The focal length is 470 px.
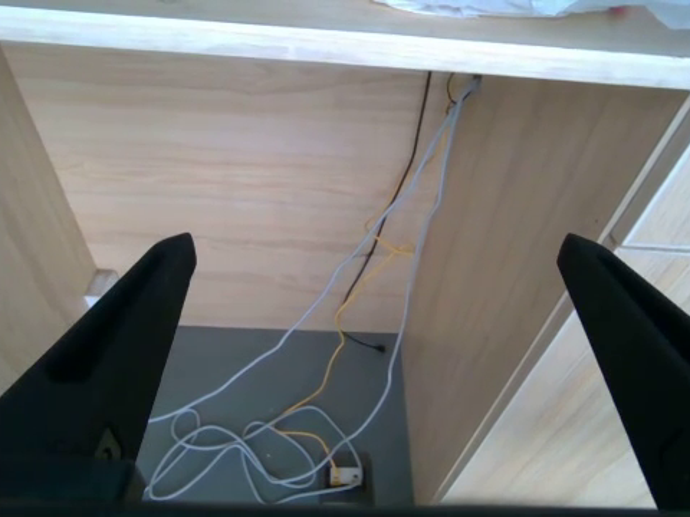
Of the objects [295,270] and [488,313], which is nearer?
[488,313]

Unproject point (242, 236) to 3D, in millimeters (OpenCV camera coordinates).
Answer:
(-208, -43, 984)

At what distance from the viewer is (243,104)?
2.560ft

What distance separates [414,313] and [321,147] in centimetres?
41.2

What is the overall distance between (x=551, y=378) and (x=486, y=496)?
35.5cm

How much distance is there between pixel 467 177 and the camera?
0.720 metres

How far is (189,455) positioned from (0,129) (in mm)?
696

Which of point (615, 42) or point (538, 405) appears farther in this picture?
point (538, 405)

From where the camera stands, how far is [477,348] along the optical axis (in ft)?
2.109

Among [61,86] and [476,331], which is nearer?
[476,331]

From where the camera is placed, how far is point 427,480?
87.3 centimetres

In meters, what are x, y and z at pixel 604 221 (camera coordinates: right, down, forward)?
(0.209, -0.029, 0.387)

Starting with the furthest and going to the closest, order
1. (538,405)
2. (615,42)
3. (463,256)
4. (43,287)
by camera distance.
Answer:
(43,287)
(463,256)
(538,405)
(615,42)

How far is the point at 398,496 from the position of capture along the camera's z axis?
972 mm

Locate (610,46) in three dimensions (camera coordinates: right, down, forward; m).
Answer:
(0.152, -0.122, 0.278)

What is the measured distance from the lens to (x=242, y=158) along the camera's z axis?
2.796ft

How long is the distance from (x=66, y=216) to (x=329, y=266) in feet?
1.706

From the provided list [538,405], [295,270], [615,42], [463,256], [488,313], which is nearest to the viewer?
[615,42]

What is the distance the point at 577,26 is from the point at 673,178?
0.124 metres

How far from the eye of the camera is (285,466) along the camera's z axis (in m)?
0.995

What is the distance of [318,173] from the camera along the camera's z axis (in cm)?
86.9

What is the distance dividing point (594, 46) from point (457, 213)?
0.488m

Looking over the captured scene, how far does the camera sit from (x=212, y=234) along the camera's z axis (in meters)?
0.984
